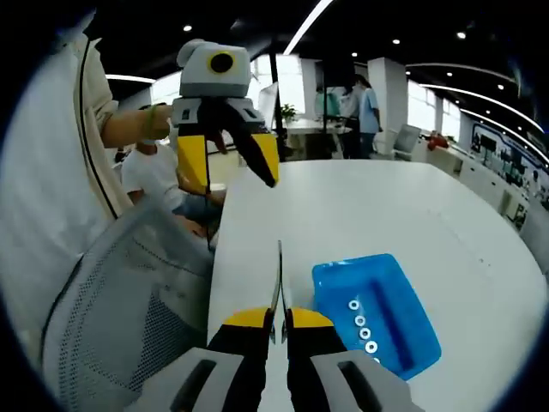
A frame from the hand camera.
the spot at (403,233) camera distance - 322 mm
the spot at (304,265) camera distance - 281 mm
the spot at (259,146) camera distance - 137 mm
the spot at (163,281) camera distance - 212 mm
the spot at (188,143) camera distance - 115 mm
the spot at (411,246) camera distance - 287 mm
